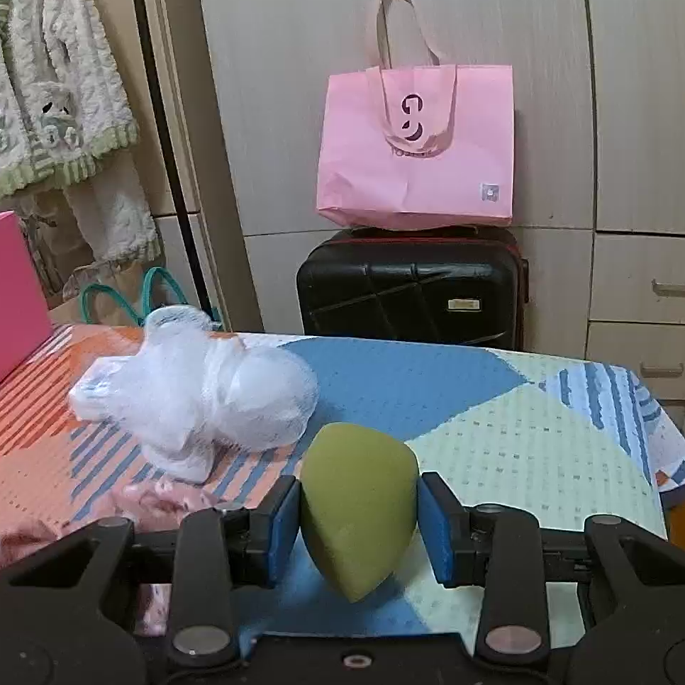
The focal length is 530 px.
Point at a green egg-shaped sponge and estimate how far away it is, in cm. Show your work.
Pixel: (358, 476)
Edges: (350, 601), (362, 426)
Apparent span = sqrt((362 - 350)**2 + (601 - 426)**2) = 175 px
Physical span ~ 5.0 cm
Depth = focal length * physical span / apparent span = 530 * 5.0 / 175 = 15.1 cm
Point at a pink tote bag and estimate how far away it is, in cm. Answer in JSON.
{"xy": [418, 147], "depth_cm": 76.9}
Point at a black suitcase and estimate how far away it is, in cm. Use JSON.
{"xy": [444, 284], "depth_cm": 76.7}
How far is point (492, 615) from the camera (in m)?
0.063
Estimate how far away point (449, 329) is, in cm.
79.6
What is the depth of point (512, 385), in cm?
26.7
